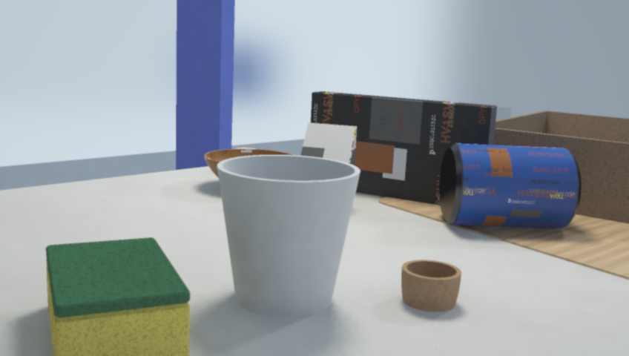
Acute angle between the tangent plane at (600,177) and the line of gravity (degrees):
0
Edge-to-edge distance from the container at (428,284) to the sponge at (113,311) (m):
0.143
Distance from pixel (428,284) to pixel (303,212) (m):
0.096
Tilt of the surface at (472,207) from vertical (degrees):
21
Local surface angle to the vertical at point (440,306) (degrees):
10
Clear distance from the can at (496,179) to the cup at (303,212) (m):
0.177
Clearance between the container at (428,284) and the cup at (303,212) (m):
0.040
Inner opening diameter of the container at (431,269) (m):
0.032
